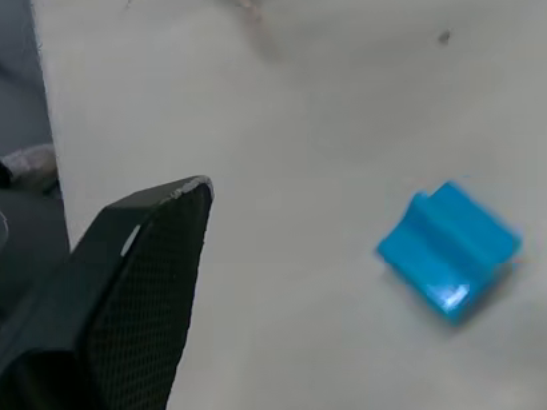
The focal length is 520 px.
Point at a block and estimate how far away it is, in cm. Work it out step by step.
Location: (451, 250)
Edge pixels: (404, 212), (492, 285)
Span in the image = sqrt((492 - 404)^2 + (285 - 212)^2) = 114 px
Actual span: about 3.2 cm
Depth = focal length * actual span / span in the image = 520 * 3.2 / 114 = 14.6 cm
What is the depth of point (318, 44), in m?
0.225
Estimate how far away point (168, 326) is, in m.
0.077
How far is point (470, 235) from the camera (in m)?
0.147
